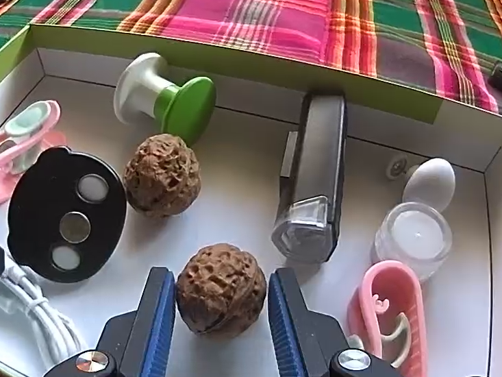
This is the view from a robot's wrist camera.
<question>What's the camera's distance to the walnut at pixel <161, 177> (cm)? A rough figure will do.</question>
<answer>Around 14 cm.</answer>
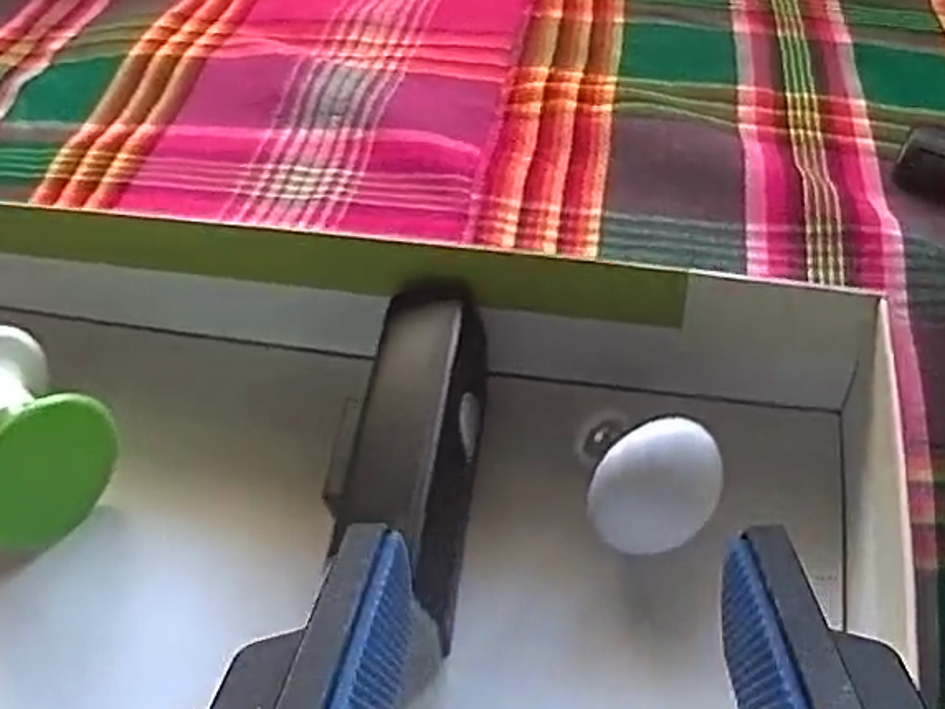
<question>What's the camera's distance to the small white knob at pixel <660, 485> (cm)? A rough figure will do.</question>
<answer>Around 17 cm.</answer>
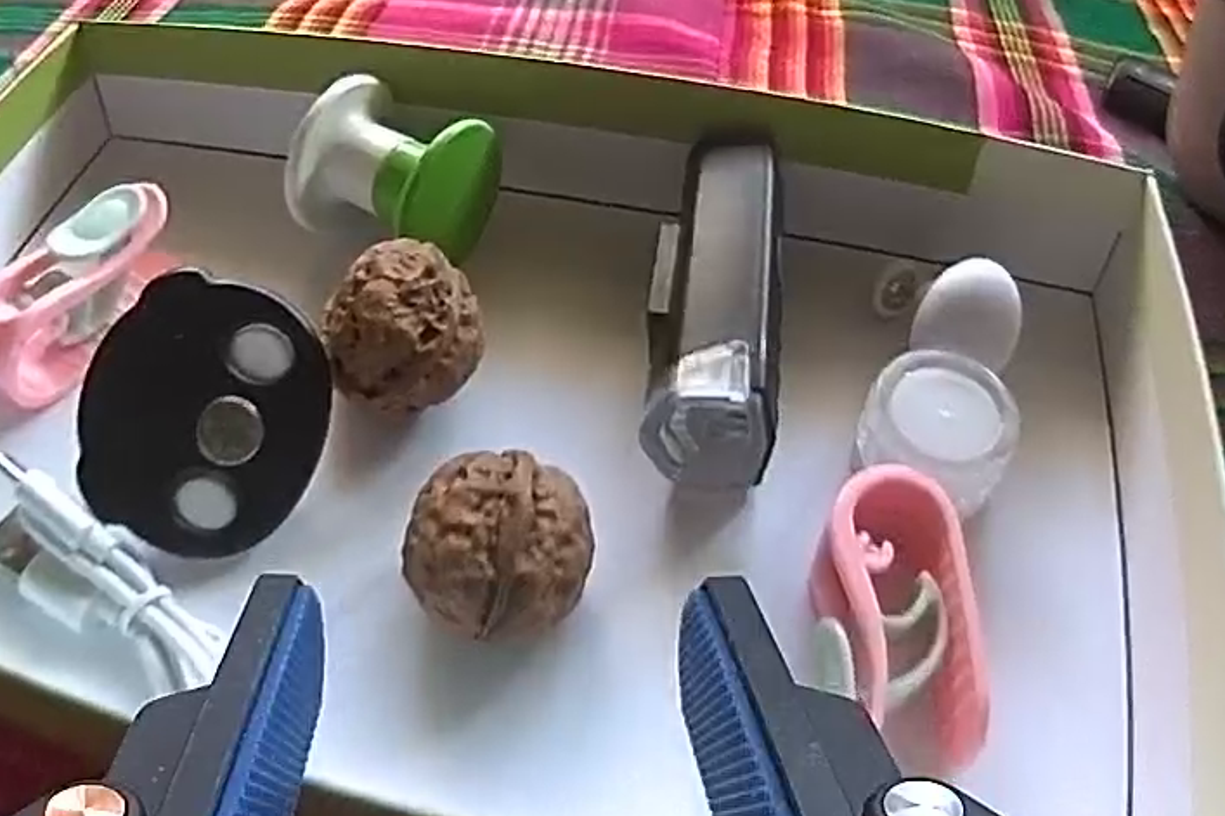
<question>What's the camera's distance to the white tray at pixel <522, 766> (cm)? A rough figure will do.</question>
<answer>Around 15 cm.</answer>
